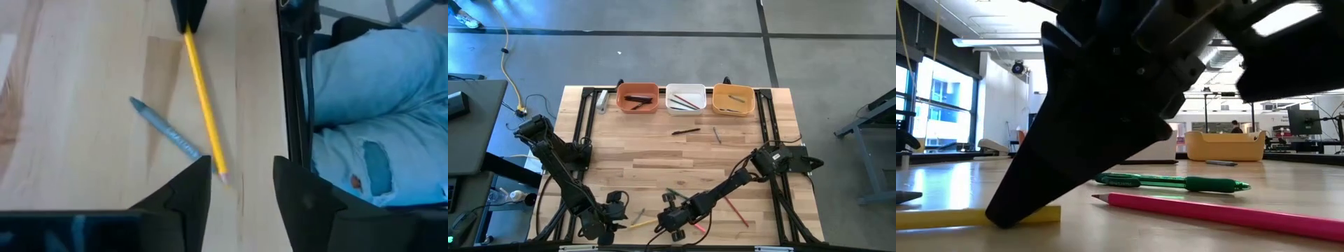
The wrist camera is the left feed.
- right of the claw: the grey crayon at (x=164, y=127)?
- No
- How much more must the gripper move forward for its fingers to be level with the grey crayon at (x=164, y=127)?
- 80 millimeters
